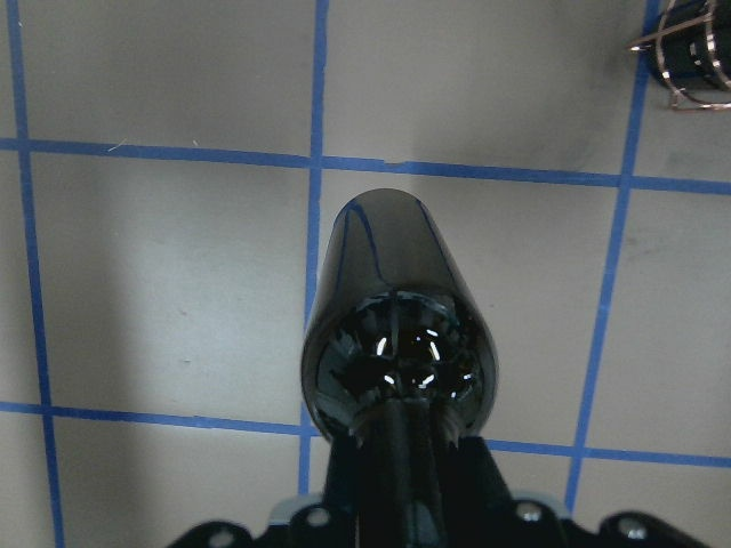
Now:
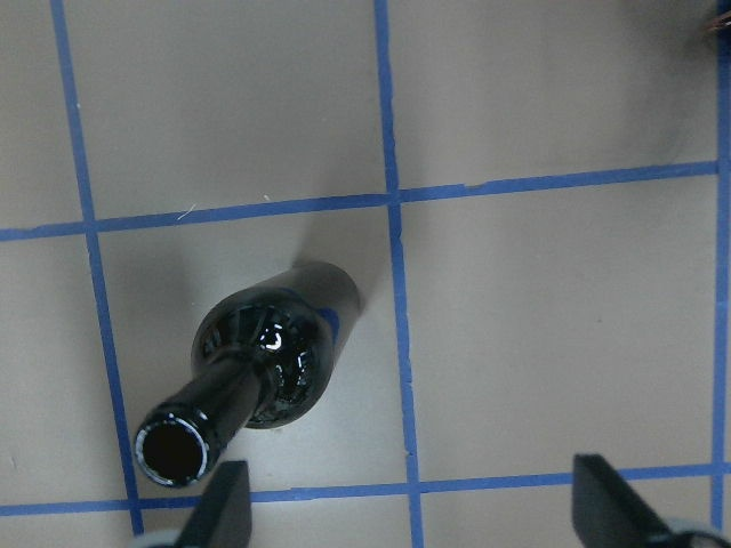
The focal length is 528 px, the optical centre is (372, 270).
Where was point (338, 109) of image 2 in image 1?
[274, 68]
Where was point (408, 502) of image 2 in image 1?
[299, 443]
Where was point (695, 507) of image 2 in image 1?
[553, 482]
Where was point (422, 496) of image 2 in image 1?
[311, 439]
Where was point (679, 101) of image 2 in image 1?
[594, 112]
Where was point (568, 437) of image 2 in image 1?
hidden
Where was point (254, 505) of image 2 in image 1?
[157, 426]
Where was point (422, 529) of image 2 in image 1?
[306, 467]
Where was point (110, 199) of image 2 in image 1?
[44, 121]
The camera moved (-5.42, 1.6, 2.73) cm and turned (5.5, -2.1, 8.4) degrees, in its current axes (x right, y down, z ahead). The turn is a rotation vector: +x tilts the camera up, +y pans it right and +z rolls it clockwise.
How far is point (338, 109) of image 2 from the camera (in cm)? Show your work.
Match in image 1: (274, 68)
Lens distortion: small
Without the rotation = (274, 68) rotated by (-5.5, 2.1, -8.4) degrees = (273, 139)
Parallax in x = 273 - 338 = -65 px
Pixels from centre = 273 - 372 = -99 px
Depth = (focal length * move right - pixels from centre * move ahead) / parallax = (528 * (-5.42) - (-99) * 2.73) / (-65) = (-2861.76 - (-270.27)) / (-65) = -2591.49 / (-65) = 39.9 cm
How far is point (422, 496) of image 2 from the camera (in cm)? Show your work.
Match in image 1: (311, 439)
Lens distortion: small
Without the rotation = (311, 439) rotated by (-5.5, 2.1, -8.4) degrees = (359, 502)
Parallax in x = 359 - 422 = -63 px
Pixels from centre = 359 - 372 = -13 px
Depth = (focal length * move right - pixels from centre * move ahead) / parallax = (528 * (-5.42) - (-13) * 2.73) / (-63) = (-2861.76 - (-35.49)) / (-63) = -2826.27 / (-63) = 44.9 cm
